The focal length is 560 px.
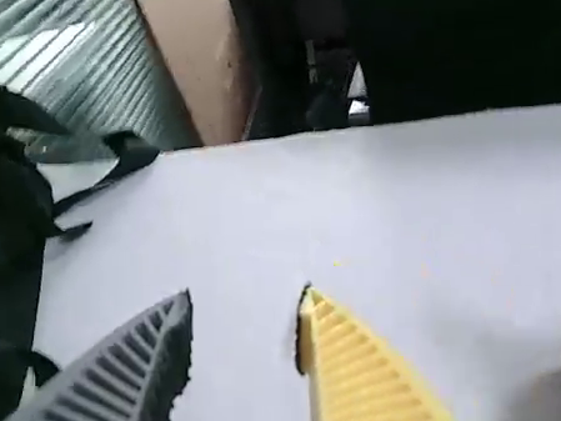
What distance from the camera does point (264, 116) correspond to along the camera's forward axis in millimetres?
1593

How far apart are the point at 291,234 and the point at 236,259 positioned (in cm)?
4.7

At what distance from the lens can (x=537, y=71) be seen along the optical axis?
1.997ft

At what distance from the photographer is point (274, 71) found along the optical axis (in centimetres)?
177.7

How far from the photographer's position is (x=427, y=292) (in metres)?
0.37

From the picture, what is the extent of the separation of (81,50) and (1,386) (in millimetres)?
666

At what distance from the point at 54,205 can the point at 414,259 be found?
34.5 centimetres

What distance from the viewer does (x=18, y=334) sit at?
1.348 feet

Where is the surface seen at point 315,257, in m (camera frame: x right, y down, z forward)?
(0.025, 0.034, 0.413)

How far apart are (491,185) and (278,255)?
6.51 inches

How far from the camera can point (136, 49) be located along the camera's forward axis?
1.04 metres

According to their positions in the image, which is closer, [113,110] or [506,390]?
[506,390]

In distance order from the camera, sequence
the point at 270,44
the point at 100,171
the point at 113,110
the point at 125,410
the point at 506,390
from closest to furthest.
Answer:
the point at 125,410 < the point at 506,390 < the point at 100,171 < the point at 113,110 < the point at 270,44

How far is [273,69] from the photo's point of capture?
1.77 meters

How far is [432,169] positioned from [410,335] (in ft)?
0.53

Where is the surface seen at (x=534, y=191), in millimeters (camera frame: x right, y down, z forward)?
(178, -14, 416)

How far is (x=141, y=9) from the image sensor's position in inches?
41.05

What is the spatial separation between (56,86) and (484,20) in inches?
23.77

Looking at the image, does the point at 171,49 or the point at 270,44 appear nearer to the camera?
the point at 171,49

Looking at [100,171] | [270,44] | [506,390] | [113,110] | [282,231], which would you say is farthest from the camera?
[270,44]

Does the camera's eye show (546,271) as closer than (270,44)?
Yes

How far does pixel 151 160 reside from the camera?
575mm

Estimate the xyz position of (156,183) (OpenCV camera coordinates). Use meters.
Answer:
(-0.118, -0.026, 0.531)
